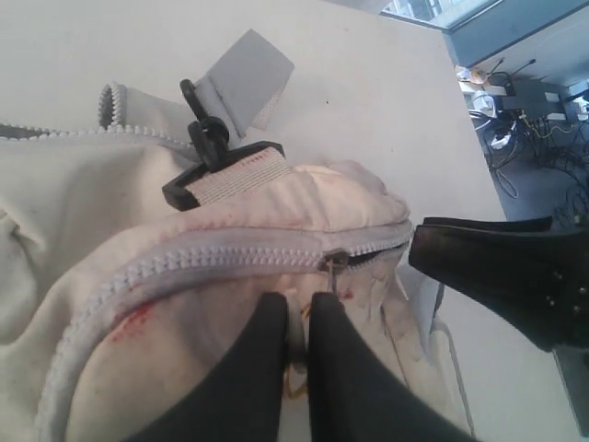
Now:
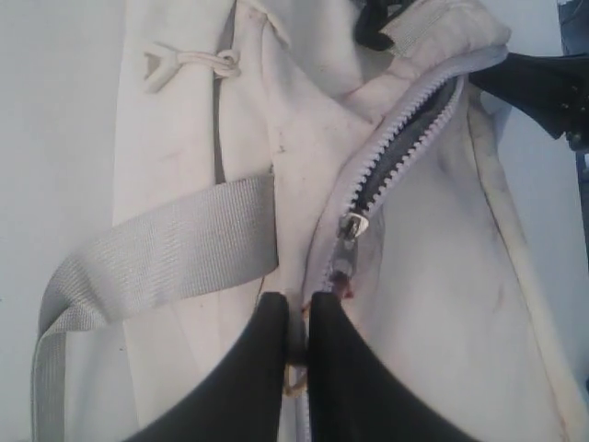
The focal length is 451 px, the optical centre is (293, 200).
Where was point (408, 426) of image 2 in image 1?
on the gripper
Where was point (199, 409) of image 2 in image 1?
on the gripper
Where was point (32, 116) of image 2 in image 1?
out of view
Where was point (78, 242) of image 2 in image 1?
out of view
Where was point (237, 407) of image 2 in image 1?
on the gripper
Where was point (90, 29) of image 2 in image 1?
out of view
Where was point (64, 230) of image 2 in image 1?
out of view
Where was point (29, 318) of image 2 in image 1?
out of view
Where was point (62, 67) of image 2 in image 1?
out of view
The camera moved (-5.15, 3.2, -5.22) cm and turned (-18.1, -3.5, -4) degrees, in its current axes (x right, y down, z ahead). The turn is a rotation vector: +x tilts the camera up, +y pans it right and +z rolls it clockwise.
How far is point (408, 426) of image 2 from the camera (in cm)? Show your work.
In image 1: it moves with the camera, so can't triangulate
Depth ≈ 6.4 cm
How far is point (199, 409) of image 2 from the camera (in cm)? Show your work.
In image 1: it moves with the camera, so can't triangulate
Depth ≈ 6.7 cm
